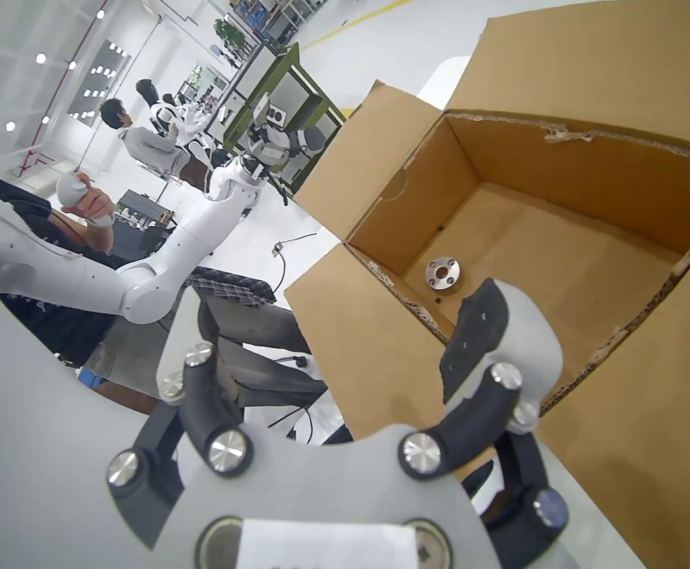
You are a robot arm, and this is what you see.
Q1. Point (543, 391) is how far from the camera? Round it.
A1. about 0.07 metres

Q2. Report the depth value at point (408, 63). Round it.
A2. about 2.01 metres

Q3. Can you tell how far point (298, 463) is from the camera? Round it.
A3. about 0.06 metres

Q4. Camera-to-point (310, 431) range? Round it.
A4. about 0.82 metres

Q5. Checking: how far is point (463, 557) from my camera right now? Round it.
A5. about 0.04 metres

